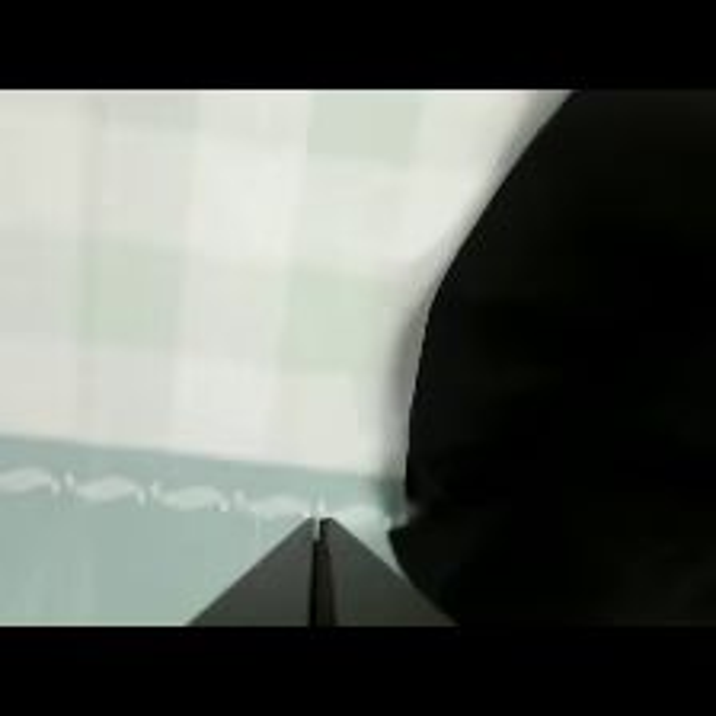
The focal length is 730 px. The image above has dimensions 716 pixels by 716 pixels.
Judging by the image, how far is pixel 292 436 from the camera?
1.038 ft

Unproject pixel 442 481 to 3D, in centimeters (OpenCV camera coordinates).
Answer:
(5.6, 3.5, 31.2)

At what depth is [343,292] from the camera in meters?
0.297

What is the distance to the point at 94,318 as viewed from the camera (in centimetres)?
29.4

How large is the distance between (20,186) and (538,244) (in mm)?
198

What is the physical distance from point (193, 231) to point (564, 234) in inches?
5.64

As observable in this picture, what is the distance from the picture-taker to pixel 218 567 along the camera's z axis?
0.334m

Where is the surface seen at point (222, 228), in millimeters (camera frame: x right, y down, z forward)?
(-35, -66, 285)

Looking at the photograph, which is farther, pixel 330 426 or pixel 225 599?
pixel 330 426

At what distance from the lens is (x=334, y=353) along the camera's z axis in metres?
0.306

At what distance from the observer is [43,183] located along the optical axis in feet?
0.901

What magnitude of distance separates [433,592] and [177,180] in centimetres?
19.5

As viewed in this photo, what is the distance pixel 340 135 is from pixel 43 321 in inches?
5.40

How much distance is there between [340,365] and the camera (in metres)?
0.308

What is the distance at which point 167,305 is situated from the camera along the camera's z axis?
294 millimetres

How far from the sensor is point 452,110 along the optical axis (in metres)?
0.274

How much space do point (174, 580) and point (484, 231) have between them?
0.203 meters

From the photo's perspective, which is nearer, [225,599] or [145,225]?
[225,599]

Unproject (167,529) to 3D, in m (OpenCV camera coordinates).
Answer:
(-0.064, 0.058, 0.326)

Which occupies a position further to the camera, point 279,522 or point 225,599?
point 279,522

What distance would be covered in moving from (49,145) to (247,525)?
175 millimetres
